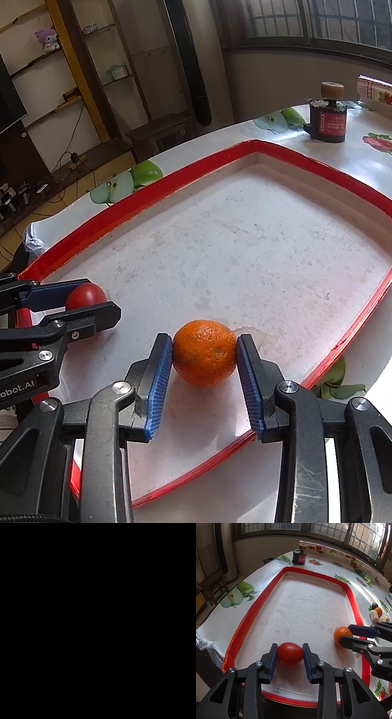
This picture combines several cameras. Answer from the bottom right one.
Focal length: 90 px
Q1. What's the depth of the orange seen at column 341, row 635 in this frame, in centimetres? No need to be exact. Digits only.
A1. 13

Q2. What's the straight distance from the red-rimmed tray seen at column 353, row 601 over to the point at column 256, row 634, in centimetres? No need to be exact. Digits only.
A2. 24

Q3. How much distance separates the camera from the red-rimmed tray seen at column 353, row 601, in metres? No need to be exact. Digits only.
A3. 0.20

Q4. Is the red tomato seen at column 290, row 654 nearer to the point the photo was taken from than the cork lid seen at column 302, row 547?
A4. Yes

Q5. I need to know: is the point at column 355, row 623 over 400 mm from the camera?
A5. No

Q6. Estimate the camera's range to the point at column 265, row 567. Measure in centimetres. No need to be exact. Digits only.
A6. 26

